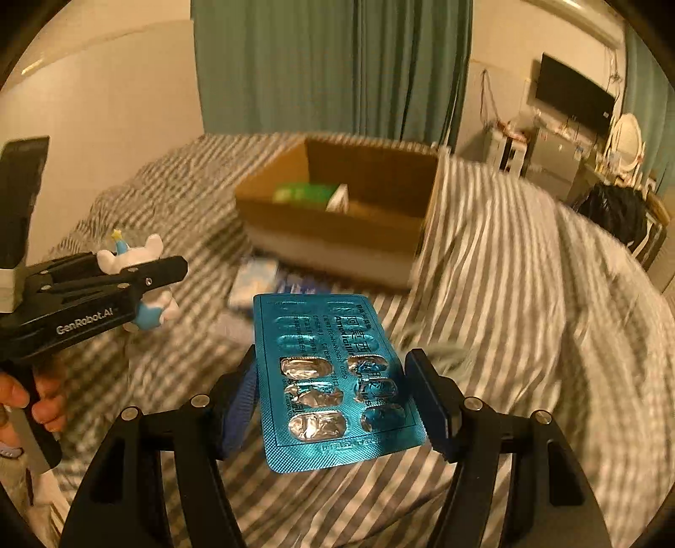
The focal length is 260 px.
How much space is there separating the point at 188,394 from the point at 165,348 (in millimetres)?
67

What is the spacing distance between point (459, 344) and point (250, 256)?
28.9 cm

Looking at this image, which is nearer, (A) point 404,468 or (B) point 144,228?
(A) point 404,468

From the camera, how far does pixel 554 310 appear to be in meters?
0.237

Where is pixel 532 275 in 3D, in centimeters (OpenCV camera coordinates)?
(26.7, -1.1, 28.3)

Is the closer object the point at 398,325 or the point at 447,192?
the point at 398,325

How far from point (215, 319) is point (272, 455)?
0.217 meters

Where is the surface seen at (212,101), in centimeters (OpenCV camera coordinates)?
(-48.1, -69.7, 73.2)

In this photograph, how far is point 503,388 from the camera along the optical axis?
7.38 inches

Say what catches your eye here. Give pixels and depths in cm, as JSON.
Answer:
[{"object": "blue blister pack", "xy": [333, 380], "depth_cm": 10.3}]

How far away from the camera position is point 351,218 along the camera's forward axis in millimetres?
234

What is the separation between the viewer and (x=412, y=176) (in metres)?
0.350

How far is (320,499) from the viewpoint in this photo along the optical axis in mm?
146

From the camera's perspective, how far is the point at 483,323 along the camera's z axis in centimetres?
24.5

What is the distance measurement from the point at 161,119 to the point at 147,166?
0.165 m

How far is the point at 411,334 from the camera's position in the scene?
243mm

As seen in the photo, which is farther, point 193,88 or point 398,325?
point 193,88

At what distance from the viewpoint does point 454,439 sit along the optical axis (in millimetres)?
62
